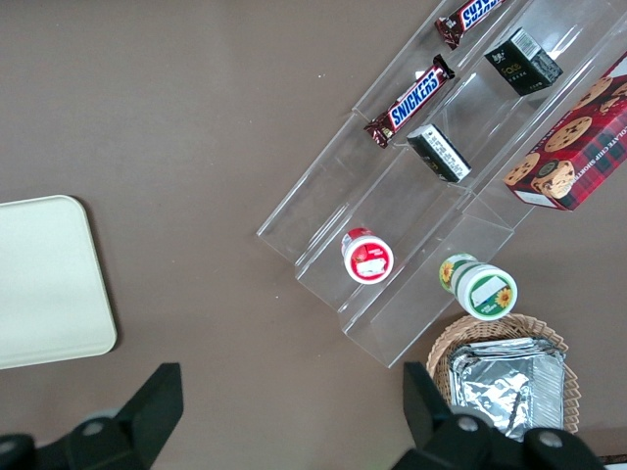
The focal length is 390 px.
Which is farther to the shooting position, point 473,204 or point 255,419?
point 255,419

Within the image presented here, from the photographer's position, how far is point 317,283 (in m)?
0.598

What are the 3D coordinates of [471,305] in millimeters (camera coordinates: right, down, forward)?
(149, 73, 382)

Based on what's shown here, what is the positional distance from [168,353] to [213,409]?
11.8cm

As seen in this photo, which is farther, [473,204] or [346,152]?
[346,152]

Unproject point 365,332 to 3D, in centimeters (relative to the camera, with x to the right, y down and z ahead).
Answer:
(7.0, 15.3, 58.9)

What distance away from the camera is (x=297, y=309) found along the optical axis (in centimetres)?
61.9

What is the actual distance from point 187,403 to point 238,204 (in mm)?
359

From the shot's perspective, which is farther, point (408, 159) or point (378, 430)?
point (378, 430)

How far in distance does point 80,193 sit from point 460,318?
0.611 m

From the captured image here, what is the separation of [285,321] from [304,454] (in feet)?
0.796

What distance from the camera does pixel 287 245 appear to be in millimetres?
601

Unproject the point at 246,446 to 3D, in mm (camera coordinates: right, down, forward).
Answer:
(-123, 363, 659)

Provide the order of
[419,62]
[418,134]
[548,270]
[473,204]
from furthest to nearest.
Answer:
1. [548,270]
2. [419,62]
3. [473,204]
4. [418,134]

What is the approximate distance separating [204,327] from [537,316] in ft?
1.769

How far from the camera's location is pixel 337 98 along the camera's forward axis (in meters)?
0.566

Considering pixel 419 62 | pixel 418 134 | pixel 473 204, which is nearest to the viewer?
pixel 418 134

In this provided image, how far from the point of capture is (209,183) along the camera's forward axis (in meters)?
0.580

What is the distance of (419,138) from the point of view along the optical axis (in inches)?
16.83

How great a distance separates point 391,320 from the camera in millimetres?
546

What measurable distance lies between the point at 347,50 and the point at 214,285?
1.321 ft

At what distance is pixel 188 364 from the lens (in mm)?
646

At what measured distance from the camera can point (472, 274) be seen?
38.2 cm
